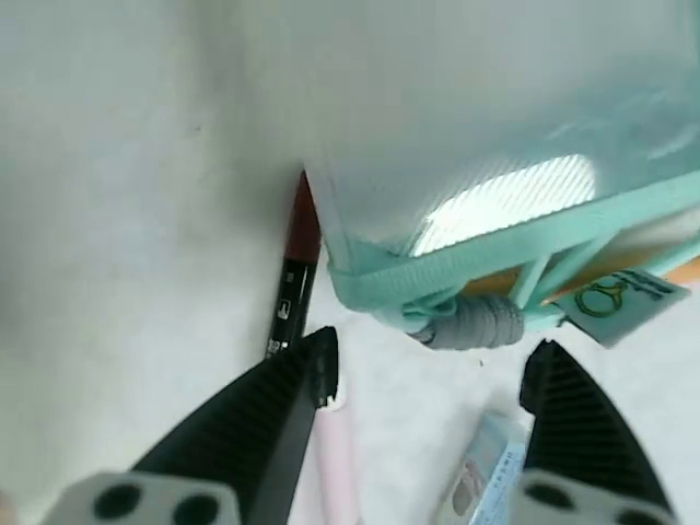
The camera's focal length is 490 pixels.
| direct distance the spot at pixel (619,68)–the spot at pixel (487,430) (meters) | 0.13 |
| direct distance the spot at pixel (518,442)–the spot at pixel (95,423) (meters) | 0.14 |
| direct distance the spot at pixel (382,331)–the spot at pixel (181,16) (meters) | 0.11 |
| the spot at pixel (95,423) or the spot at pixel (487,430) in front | spot at pixel (95,423) |
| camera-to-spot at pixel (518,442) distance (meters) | 0.17 |
